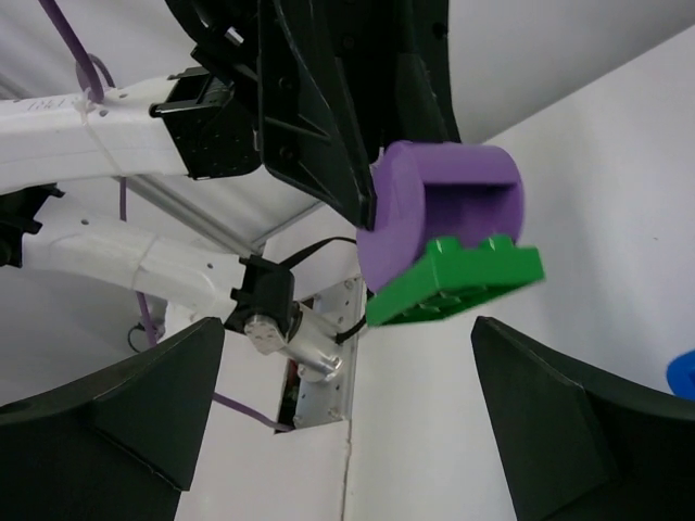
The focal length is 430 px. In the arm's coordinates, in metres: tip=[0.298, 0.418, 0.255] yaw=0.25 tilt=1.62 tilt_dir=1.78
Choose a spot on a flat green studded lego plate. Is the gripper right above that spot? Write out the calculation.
Flat green studded lego plate: pixel (455, 281)
Going straight down, the gripper lands at: (591, 498)
Error right in the picture ≈ 0.049 m (measured in the arm's xy plane; from this camera angle, the point appears left of the landing spot)
Error up in the picture ≈ -0.019 m (measured in the arm's xy plane; from this camera angle, the point appears above the landing spot)
Picture right, in the arm's axes = (cos(yaw), sin(yaw)) = (cos(0.25), sin(0.25)) = (0.969, 0.247)
Picture up, in the arm's axes = (-sin(yaw), cos(yaw)) = (-0.247, 0.969)
Move = error right * picture right + error up * picture up = 0.049 * (0.969, 0.247) + (-0.019) * (-0.247, 0.969) = (0.052, -0.006) m
Goal = tip + move = (0.298, 0.418) + (0.052, -0.006) = (0.350, 0.412) m
Distance to move = sqrt(0.052^2 + (-0.006)^2) = 0.052 m
Lined up (within 0.02 m)? 0.052 >= 0.02, so no
